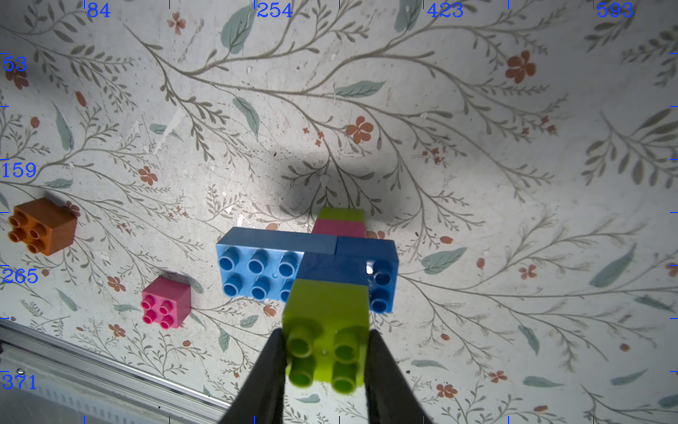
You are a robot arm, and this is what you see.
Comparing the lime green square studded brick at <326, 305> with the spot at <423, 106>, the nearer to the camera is the lime green square studded brick at <326, 305>.
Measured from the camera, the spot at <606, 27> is 0.119 meters away.
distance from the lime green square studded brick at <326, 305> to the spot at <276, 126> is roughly 0.114 meters
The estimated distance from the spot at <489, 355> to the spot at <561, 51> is 0.210 meters.
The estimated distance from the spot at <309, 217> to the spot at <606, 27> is 0.189 meters.
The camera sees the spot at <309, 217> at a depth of 0.178 meters.
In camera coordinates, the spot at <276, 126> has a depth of 0.157 meters.
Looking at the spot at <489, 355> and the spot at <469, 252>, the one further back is the spot at <489, 355>.
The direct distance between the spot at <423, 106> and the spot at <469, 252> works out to 0.102 meters.
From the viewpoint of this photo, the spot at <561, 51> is 0.124 meters away.
